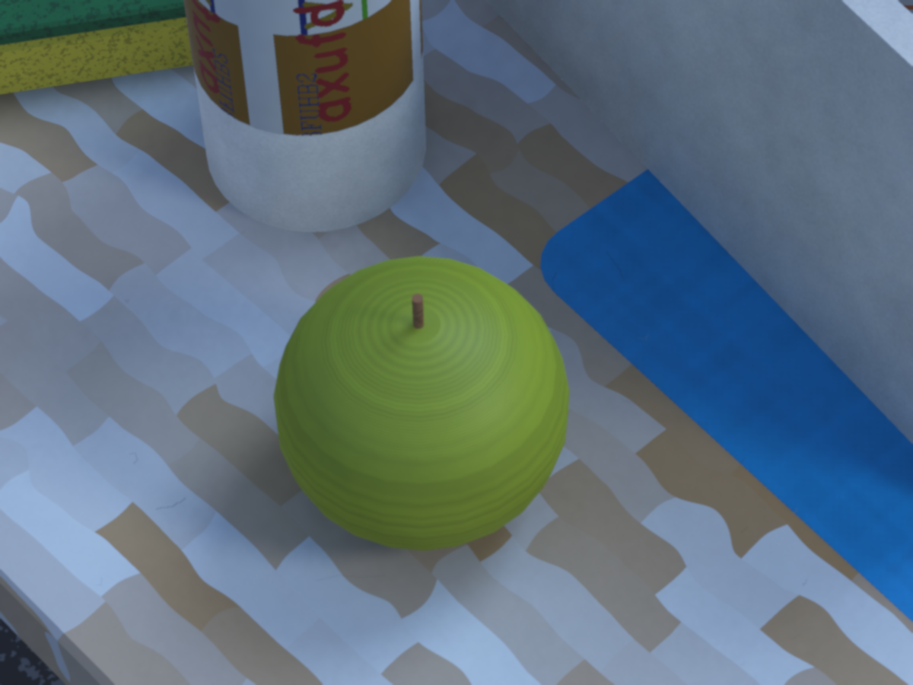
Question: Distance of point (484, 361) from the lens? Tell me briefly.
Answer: 23.1 inches or so.

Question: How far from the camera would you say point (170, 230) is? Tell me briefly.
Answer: Maybe 27.0 inches.

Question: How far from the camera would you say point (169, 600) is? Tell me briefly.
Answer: 24.5 inches from the camera.

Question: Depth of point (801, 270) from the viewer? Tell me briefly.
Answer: About 25.6 inches from the camera.

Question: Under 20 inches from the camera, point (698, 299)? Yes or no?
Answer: No

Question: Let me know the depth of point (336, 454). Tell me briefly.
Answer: 23.1 inches or so.

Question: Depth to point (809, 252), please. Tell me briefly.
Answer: Around 25.2 inches.

